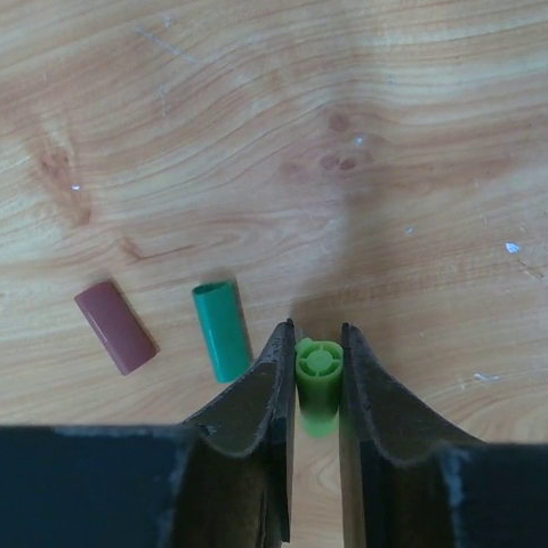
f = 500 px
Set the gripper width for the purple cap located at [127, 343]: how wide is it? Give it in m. 0.013 m
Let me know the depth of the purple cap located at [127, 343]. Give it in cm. 16.2 cm
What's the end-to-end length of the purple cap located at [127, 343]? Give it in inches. 1.2 in
